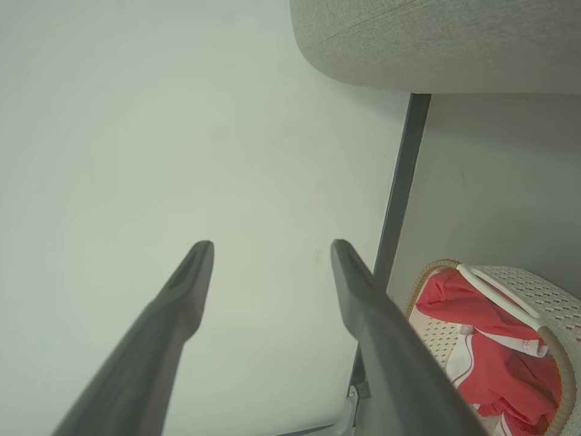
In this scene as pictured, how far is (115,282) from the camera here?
60.4cm

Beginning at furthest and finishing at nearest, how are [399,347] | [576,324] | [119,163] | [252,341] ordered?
[252,341]
[119,163]
[576,324]
[399,347]

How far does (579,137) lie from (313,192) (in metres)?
0.420

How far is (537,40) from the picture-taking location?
173 mm

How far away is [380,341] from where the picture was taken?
0.072m

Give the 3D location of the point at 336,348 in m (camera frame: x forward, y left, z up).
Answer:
(0.843, -0.135, -0.383)

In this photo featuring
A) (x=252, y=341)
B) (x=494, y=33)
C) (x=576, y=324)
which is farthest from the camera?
(x=252, y=341)

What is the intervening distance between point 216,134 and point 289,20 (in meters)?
0.221

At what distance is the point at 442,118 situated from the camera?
59.5 centimetres

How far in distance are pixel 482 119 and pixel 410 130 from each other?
0.487 ft

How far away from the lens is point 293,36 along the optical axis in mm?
517

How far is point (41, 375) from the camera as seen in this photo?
0.634 meters

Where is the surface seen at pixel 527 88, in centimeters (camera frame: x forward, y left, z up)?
(28.2, -22.2, 12.2)

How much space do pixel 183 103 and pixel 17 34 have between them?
24.9 centimetres

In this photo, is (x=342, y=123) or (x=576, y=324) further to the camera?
(x=342, y=123)

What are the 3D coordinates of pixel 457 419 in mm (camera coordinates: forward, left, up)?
(53, -32, -38)

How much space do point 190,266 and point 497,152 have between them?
1.812 feet

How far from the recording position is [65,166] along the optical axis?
50.4cm

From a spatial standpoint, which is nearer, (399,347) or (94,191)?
(399,347)

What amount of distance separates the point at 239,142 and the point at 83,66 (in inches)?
10.48

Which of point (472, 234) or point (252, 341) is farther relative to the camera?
point (252, 341)

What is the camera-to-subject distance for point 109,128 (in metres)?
0.501

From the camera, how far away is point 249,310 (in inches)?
28.20
